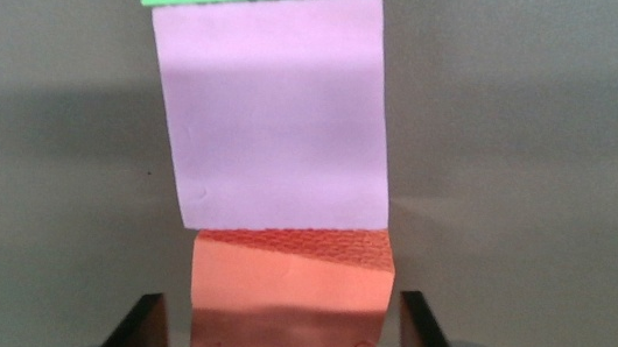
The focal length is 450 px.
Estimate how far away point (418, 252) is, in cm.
19.0
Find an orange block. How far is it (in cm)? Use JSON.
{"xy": [289, 303], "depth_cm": 14.0}
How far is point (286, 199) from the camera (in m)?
0.129
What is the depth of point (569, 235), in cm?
18.3
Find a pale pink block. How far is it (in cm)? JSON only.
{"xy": [273, 84], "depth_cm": 12.0}
